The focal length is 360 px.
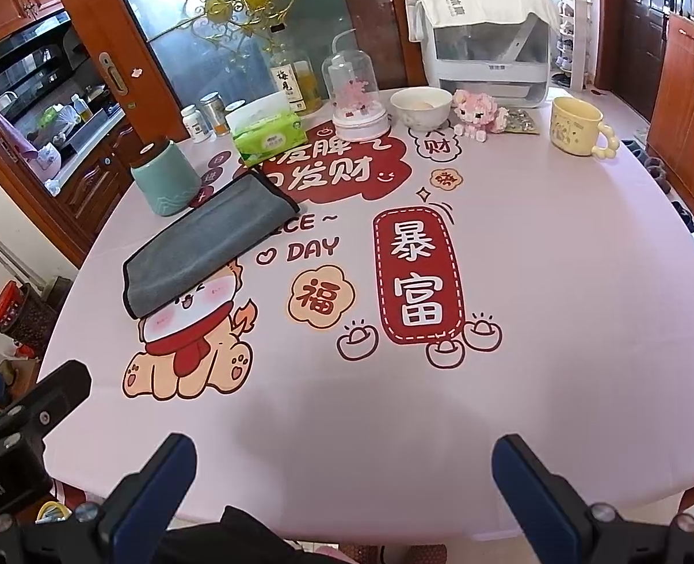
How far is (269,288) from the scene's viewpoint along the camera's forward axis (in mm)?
446

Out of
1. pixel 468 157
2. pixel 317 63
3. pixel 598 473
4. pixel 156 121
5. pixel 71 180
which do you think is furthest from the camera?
pixel 71 180

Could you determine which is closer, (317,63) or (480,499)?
(480,499)

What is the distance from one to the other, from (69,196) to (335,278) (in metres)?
1.538

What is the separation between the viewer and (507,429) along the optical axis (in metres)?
0.282

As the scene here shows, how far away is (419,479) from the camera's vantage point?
10.73 inches

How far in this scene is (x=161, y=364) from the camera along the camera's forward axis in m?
0.410

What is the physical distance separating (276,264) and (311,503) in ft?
0.998

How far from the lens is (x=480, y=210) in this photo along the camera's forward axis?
458 mm

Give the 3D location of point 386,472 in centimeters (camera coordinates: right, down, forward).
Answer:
(3.6, 17.1, 28.2)

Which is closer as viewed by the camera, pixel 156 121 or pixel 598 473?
pixel 598 473

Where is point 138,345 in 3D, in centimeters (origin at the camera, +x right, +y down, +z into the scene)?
(-30.3, 8.3, 44.0)

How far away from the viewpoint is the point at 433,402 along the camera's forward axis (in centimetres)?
31.4

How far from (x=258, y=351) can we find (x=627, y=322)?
17.22 inches

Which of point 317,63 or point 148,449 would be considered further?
point 317,63

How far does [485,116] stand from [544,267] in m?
0.313

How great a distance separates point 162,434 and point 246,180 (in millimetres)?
438

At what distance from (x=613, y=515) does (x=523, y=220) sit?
43.9 cm

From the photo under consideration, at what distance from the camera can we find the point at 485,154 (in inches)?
21.14

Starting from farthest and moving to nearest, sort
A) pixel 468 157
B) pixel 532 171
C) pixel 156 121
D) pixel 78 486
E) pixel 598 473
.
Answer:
pixel 156 121 > pixel 468 157 > pixel 532 171 > pixel 78 486 > pixel 598 473

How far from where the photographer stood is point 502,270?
38.9 centimetres

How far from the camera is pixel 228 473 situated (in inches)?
12.06

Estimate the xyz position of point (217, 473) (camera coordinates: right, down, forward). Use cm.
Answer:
(-13.6, 19.5, 30.8)
